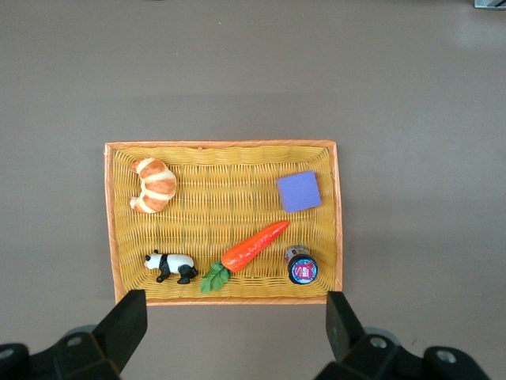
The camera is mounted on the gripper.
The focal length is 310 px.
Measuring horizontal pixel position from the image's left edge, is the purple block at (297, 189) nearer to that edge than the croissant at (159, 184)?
No.
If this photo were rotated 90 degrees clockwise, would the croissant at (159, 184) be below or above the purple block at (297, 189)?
Above.
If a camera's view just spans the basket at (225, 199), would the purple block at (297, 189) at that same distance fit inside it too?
Yes.
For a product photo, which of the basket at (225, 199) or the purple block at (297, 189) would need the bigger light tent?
The basket.
